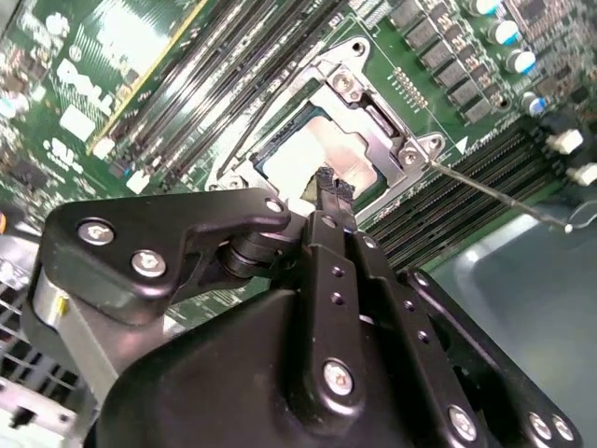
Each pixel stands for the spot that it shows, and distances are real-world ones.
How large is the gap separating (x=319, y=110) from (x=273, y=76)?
0.024m

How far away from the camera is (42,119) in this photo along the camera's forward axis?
173 mm

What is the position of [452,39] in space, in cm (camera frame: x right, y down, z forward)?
(6.3, -7.3, 14.8)

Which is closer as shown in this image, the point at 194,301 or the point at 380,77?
the point at 380,77

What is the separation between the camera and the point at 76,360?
0.228 ft

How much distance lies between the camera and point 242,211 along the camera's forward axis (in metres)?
0.102

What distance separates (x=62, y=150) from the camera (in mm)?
181

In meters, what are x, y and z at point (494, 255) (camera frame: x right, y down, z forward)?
(0.104, 0.017, 0.193)

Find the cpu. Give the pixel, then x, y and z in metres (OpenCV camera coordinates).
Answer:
[308, 155], at (0.005, -0.030, 0.169)

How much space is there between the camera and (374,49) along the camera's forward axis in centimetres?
15.2

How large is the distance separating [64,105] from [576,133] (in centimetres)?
22.3

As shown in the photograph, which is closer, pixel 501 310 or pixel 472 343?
pixel 472 343

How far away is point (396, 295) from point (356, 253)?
0.076 ft

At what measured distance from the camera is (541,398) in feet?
0.284

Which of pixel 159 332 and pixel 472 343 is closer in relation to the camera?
pixel 159 332

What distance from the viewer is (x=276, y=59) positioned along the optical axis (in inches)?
6.05

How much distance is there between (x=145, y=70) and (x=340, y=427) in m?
0.159

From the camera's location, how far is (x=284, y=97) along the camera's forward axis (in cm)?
16.2
